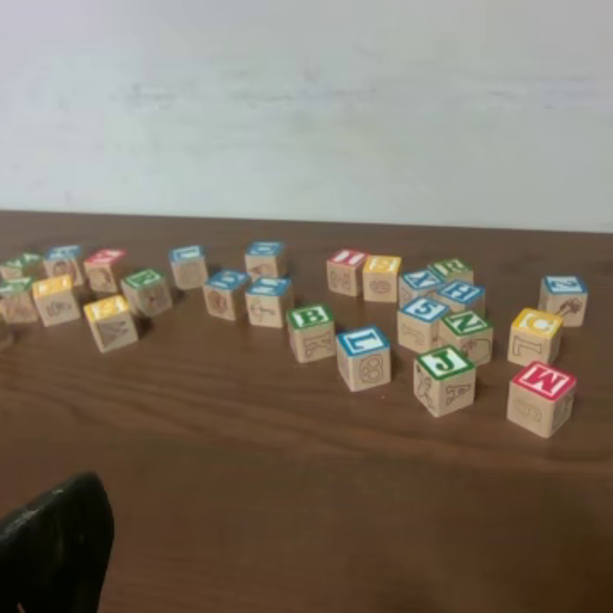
Query: How much more forward travel do the fingers need to be level with the yellow block seen at (x=537, y=322)?
A) 5.8 inches B) 11.1 inches
Result: B)
Query: How much more forward travel do the fingers need to be level with the wooden block seen at (x=540, y=389)?
A) 8.2 inches B) 31.0 inches C) 4.3 inches D) 16.0 inches
Result: A)
Query: How far should you strafe to line up with the yellow block seen at (x=537, y=322)?
A) left 4.6 inches B) right 4.6 inches
Result: B)
Query: Sideways move to line up with the wooden block seen at (x=540, y=389), please.
A) left 4.0 inches B) right 4.0 inches
Result: B)
